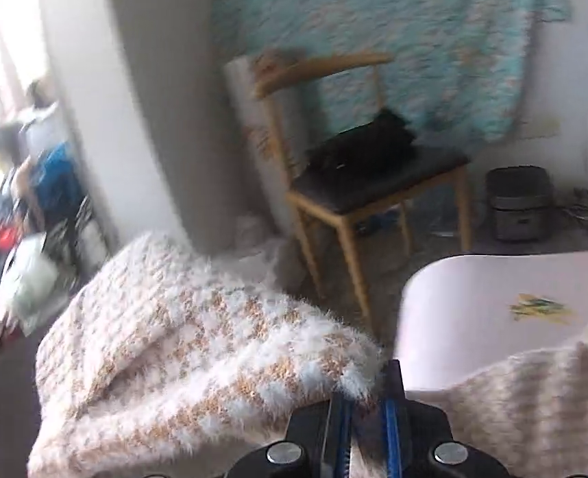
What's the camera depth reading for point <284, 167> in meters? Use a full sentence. The distance from the camera to point <284, 167> comes out to 1.18 meters.
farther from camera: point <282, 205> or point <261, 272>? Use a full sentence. Comparing how far point <282, 205> and point <261, 272> are from the camera, the farther is point <282, 205>.
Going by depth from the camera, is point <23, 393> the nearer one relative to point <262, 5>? Yes
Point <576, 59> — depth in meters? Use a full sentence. By my estimate, point <576, 59> is 1.23 meters from the camera.
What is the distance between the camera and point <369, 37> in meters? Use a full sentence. Looking through the camera, point <369, 37> is about 1.43 meters away.
